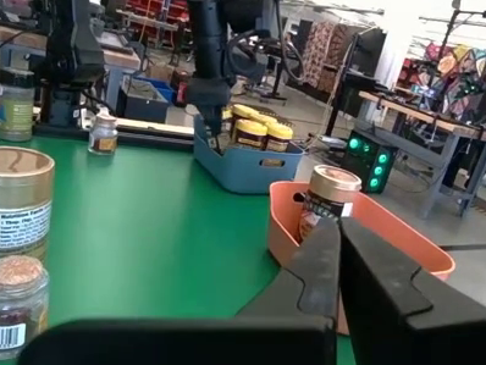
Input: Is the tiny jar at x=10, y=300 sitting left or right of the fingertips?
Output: left
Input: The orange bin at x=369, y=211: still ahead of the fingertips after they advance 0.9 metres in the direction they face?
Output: nope
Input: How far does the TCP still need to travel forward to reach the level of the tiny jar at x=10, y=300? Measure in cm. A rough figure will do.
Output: 11
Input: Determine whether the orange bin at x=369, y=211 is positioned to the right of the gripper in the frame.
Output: yep
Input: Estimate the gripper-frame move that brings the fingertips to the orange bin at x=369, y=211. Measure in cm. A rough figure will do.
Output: right: 9 / down: 18 / forward: 38
